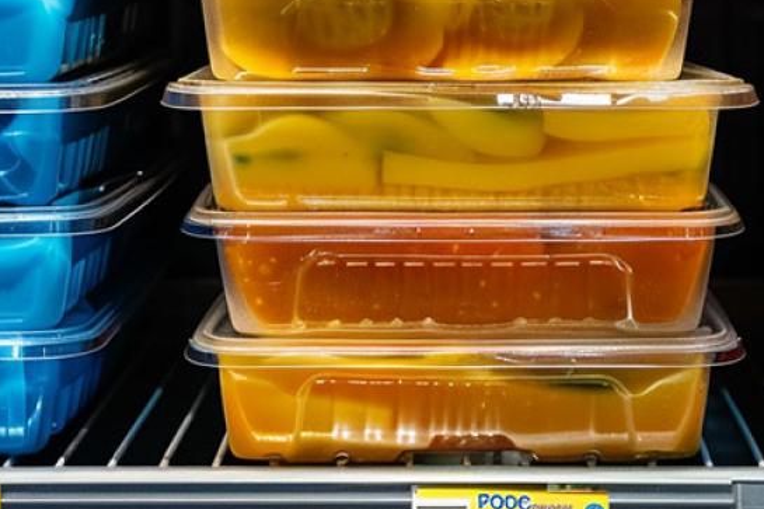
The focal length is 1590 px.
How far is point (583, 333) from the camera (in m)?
0.495
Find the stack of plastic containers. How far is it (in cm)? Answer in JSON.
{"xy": [457, 73], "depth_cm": 49.5}
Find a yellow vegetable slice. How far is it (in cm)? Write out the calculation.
Location: (546, 166)
Endpoints: (384, 177), (704, 159)
Size in the image = √((704 - 384)² + (177 - 159)²) = 321 px
Actual size ≈ 9.9 cm
Depth = focal length × actual size / size in the image = 1590 × 9.9 / 321 = 49.0 cm
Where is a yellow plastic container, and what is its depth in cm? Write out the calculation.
Location: (457, 145)
Endpoints: (205, 139), (753, 101)
Size in the image = √((753 - 205)² + (139 - 101)²) = 549 px
Actual size ≈ 17.0 cm
Depth = focal length × actual size / size in the image = 1590 × 17.0 / 549 = 49.2 cm
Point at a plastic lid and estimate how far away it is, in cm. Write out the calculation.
Location: (452, 93)
Endpoints: (167, 93), (753, 93)
Size in the image = 753 - 167 = 586 px
Actual size ≈ 18.0 cm
Depth = focal length × actual size / size in the image = 1590 × 18.0 / 586 = 48.8 cm
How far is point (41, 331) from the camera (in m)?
0.495
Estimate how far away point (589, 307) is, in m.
0.496
